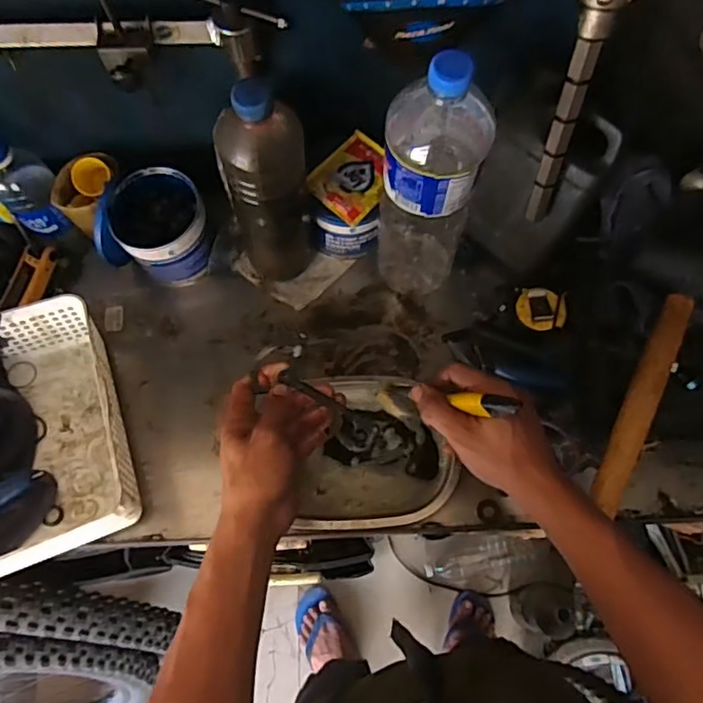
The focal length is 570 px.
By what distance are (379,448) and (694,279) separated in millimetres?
352

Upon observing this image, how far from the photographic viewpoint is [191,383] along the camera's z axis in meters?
0.67

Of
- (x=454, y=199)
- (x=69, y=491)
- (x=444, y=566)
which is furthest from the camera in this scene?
(x=444, y=566)

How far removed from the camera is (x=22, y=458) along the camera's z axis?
1.967 feet

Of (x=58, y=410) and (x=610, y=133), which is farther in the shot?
(x=58, y=410)

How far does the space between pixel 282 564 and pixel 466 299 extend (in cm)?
48.0

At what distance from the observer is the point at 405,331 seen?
66.7 cm

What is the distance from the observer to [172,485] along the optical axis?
24.66 inches

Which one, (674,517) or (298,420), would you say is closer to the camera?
(298,420)

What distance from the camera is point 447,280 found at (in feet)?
2.21

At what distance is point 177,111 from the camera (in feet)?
1.95

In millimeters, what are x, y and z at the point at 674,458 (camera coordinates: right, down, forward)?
(332, 110, 588)

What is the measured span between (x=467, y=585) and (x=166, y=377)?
3.131 ft

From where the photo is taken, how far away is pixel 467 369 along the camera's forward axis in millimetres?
494

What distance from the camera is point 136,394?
2.134ft

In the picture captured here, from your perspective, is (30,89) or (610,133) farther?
(30,89)

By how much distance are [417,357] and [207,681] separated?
0.39 meters

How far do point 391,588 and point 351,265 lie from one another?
2.987 feet

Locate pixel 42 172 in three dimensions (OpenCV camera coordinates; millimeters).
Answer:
(-334, -193, 618)

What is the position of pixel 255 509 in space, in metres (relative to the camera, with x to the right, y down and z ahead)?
(-0.073, 0.121, 0.436)

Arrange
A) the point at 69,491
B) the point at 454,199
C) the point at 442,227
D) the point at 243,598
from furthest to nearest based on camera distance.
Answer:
1. the point at 442,227
2. the point at 69,491
3. the point at 454,199
4. the point at 243,598

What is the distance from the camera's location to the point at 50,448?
0.61 metres

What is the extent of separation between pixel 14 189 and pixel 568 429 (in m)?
0.64
